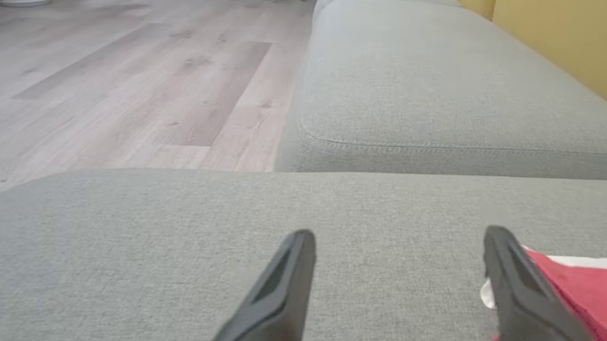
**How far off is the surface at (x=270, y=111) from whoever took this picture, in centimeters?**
154.3

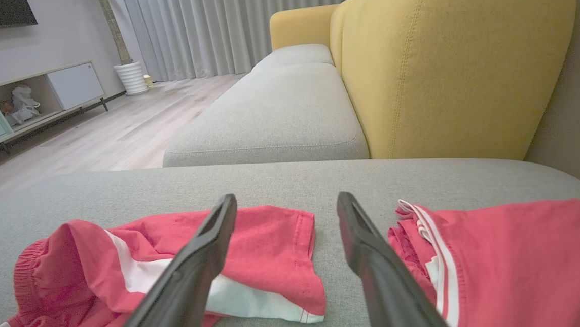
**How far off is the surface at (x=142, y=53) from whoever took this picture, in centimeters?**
373.4

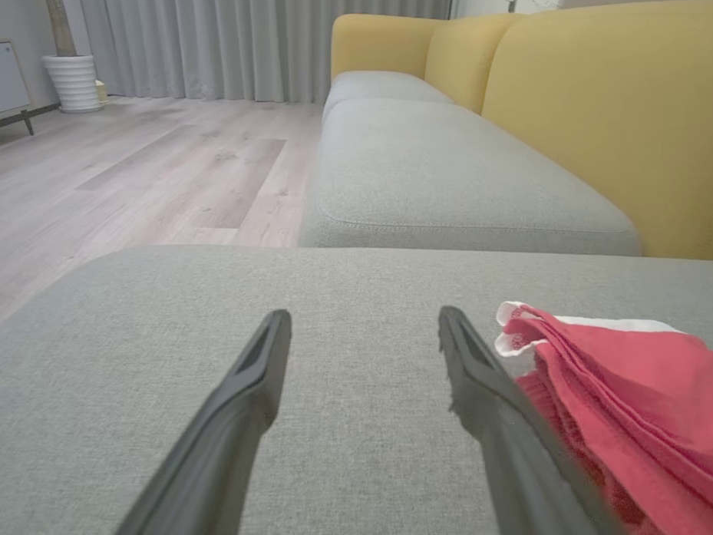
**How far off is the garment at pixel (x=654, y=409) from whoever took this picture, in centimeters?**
16.4

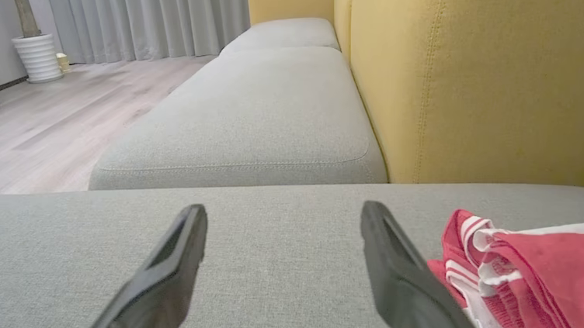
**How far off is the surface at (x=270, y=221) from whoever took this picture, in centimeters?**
41.6

